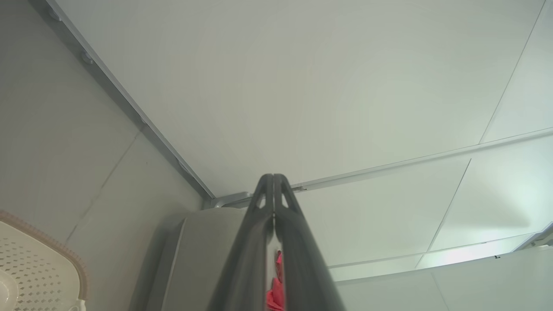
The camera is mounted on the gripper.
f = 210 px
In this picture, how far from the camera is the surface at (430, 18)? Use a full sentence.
The range from the camera to the surface at (430, 18) is 51.2 centimetres.

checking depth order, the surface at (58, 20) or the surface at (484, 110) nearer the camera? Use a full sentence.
Comparing how far the surface at (58, 20) and the surface at (484, 110) are from the camera, the nearer is the surface at (58, 20).

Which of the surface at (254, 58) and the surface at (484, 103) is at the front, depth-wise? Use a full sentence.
Checking the surface at (254, 58) against the surface at (484, 103), the one with less depth is the surface at (254, 58).

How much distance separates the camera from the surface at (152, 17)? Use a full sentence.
Measured from the camera, the surface at (152, 17) is 48.8 centimetres away.

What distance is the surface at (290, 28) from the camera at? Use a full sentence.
The distance between the camera and the surface at (290, 28) comes out to 52.5 centimetres.

